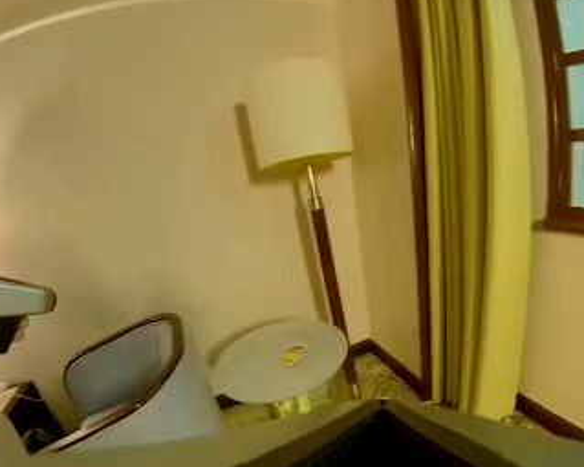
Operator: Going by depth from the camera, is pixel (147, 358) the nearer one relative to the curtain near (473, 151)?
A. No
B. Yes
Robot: A
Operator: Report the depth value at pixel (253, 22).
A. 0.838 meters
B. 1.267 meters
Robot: B
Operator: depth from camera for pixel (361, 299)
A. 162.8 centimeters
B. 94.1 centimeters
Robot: A
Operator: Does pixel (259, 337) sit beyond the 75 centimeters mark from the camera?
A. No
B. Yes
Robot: B
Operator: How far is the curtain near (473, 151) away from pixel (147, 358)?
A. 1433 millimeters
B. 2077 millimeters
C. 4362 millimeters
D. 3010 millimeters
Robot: A
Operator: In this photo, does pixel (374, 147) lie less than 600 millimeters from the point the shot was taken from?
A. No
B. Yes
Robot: A
